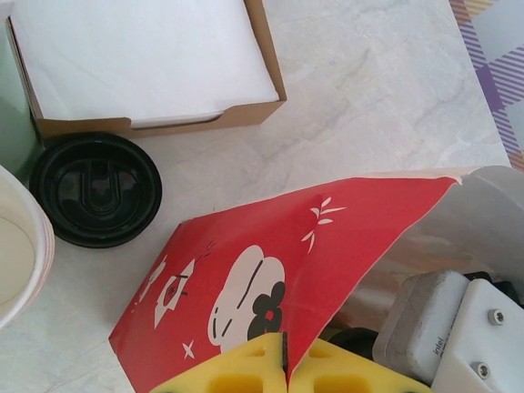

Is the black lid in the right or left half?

left

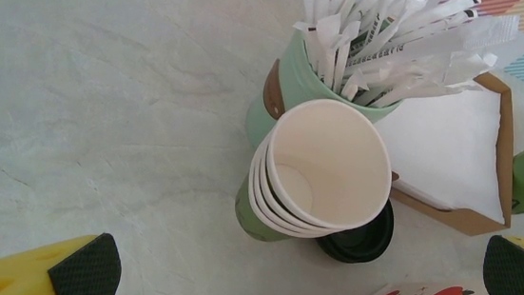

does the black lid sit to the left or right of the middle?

right

